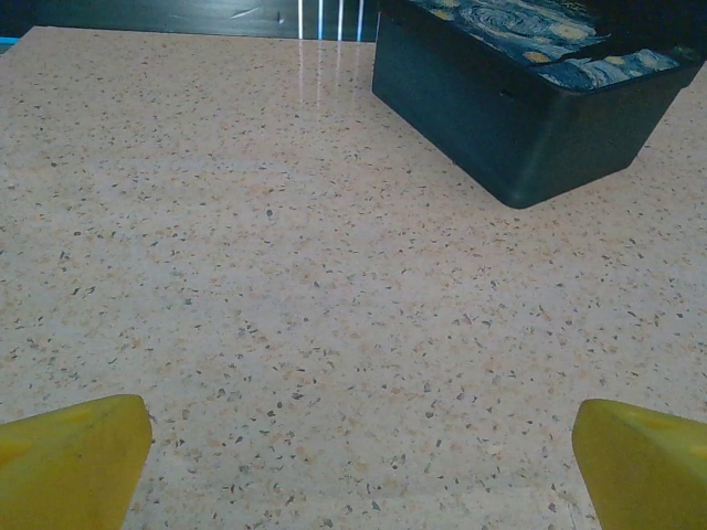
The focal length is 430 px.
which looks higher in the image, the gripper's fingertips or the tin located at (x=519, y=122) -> the tin located at (x=519, y=122)
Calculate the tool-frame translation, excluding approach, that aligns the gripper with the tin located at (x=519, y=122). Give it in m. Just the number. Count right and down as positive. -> 0.085, -0.036
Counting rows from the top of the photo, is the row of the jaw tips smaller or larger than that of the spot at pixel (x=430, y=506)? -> smaller
